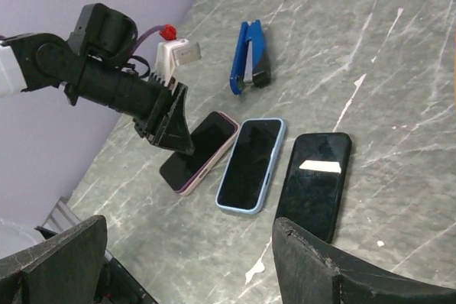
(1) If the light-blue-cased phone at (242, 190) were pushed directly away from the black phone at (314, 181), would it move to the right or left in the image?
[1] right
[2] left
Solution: 2
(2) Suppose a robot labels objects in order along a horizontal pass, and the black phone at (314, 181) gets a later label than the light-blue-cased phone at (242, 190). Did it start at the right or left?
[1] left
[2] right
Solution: 1
